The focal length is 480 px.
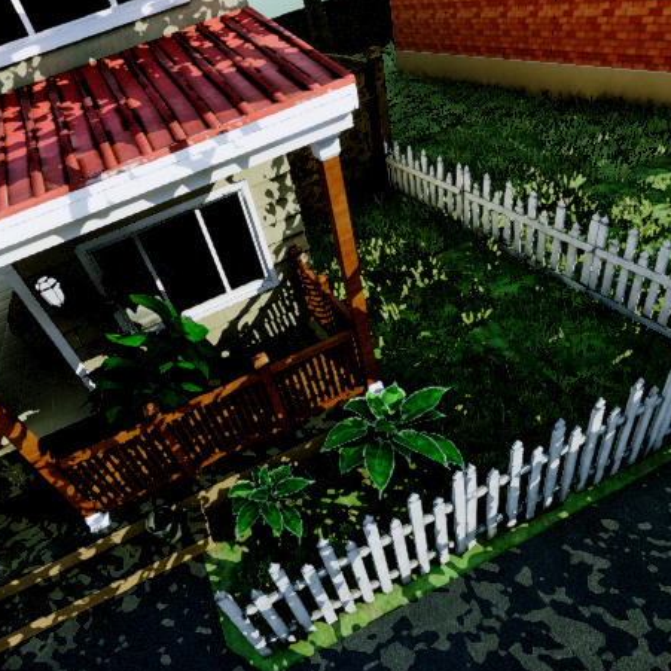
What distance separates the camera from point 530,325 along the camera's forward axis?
6314 millimetres

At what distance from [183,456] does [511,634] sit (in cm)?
323

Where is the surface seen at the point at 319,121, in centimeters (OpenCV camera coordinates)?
(-13, -144, 336)

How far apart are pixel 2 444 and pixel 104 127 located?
4726 millimetres

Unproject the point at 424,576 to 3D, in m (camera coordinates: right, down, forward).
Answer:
(0.77, 2.14, 4.14)

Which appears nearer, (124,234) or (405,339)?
(124,234)

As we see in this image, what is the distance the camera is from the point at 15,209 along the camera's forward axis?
2785 mm

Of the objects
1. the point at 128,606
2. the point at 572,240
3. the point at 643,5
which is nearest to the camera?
the point at 128,606

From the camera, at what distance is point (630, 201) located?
809 cm

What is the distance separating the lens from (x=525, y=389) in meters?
5.39

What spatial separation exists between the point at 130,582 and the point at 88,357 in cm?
265

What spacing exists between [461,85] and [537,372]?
473 inches

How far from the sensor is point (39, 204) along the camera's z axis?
9.29 ft

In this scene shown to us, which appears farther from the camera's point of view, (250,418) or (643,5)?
(643,5)

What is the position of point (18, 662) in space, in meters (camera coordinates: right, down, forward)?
(-2.99, 3.09, 3.99)

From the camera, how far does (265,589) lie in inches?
166

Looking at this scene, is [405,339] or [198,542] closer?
[198,542]

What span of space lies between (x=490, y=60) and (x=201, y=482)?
13.6m

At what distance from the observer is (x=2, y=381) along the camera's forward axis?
6.99 metres

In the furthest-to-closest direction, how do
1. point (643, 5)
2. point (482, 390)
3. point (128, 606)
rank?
point (643, 5)
point (482, 390)
point (128, 606)

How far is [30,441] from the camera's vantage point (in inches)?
148

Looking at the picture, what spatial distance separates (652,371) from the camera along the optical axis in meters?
5.46

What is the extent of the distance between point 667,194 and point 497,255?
2775 mm
